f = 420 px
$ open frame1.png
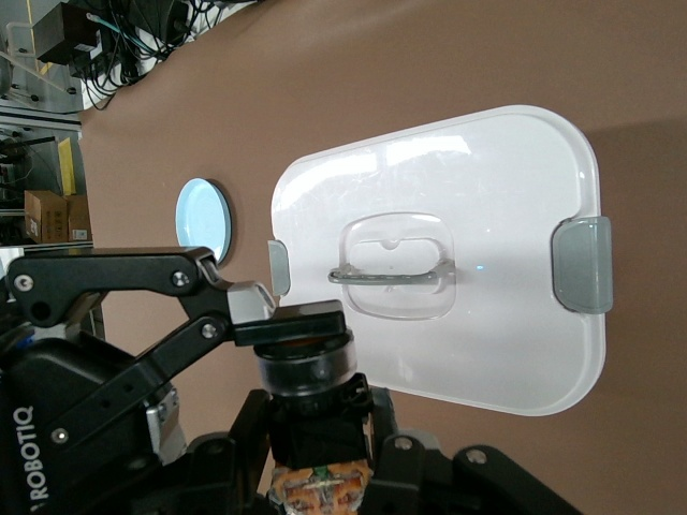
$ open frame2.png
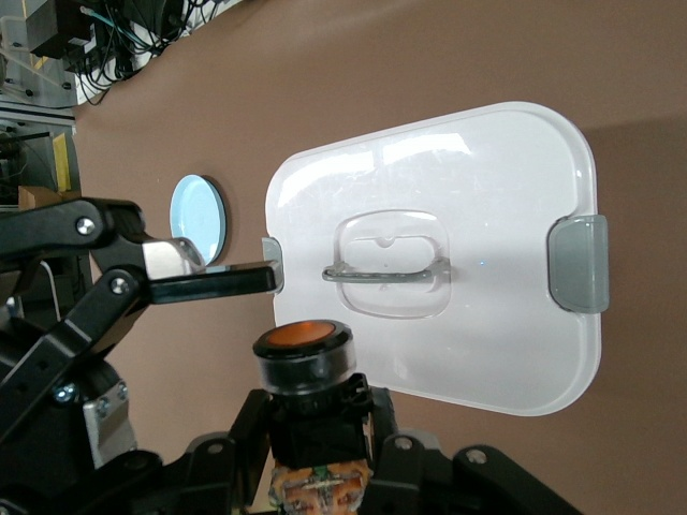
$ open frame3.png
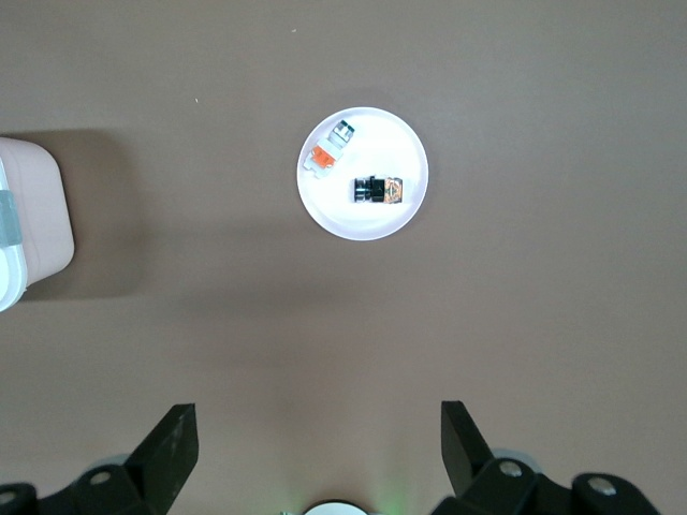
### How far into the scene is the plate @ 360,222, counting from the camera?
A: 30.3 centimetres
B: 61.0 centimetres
B: 61.0 centimetres

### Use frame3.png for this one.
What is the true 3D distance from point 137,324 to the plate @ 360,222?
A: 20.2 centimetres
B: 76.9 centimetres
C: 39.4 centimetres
C: 39.4 centimetres

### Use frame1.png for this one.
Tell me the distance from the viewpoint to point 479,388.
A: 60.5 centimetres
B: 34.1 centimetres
B: 34.1 centimetres

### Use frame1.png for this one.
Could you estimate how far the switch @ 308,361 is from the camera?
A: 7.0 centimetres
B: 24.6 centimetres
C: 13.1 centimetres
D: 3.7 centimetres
C: 13.1 centimetres

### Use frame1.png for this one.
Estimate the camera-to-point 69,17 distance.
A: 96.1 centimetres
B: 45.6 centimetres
A: 96.1 centimetres

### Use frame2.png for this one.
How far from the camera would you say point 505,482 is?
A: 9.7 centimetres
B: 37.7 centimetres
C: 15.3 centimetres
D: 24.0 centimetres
A: 9.7 centimetres

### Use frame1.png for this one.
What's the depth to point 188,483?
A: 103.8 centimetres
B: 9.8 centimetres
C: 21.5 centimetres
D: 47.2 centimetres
B: 9.8 centimetres

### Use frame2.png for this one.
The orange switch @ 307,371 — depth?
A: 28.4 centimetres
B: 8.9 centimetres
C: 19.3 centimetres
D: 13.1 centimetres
D: 13.1 centimetres

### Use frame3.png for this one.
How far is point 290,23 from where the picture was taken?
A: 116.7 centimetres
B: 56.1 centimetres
B: 56.1 centimetres

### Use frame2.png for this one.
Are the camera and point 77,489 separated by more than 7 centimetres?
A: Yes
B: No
A: Yes

